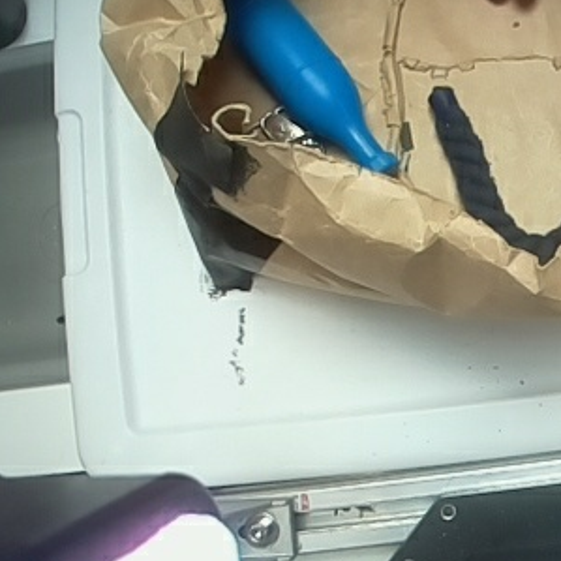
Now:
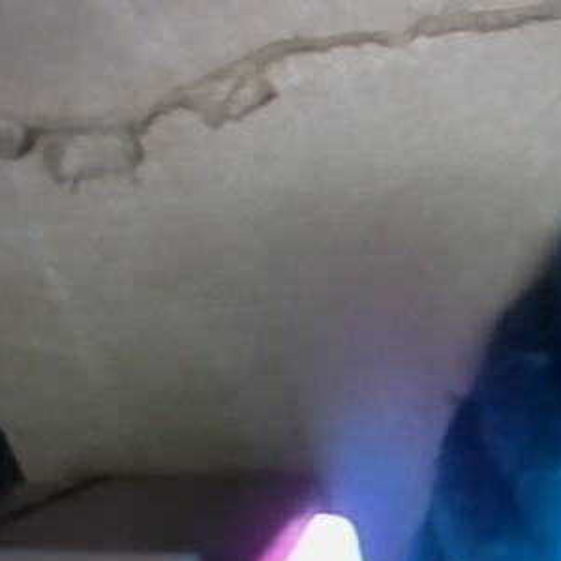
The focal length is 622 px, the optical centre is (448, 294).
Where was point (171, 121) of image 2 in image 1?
[454, 69]
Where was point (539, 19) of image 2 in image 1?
[527, 58]
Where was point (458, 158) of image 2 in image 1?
[507, 82]
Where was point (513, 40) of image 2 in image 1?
[521, 61]
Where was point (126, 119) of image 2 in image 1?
[446, 68]
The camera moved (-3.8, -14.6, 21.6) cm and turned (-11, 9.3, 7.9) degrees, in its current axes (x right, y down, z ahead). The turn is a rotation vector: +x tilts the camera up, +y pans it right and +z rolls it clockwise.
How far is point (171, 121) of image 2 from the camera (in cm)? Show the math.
Match in image 1: (454, 69)
Lens distortion: too large to triangulate
Estimated depth ≈ 5.6 cm
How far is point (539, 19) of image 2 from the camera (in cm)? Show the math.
Match in image 1: (527, 58)
Lens distortion: small
With the camera's turn undone = (527, 58) rotated by (11, -9.3, -7.9) degrees = (383, -93)
Shift in x = 383 − 539 = -156 px
Pixels from centre = 383 − 448 = -65 px
Depth = (focal length × move right − pixels from centre × move ahead) / shift = (622 × (-3.8) − (-65) × 21.6) / (-156) = (-2363.6 − (-1404)) / (-156) = -959.6 / (-156) = 6.2 cm
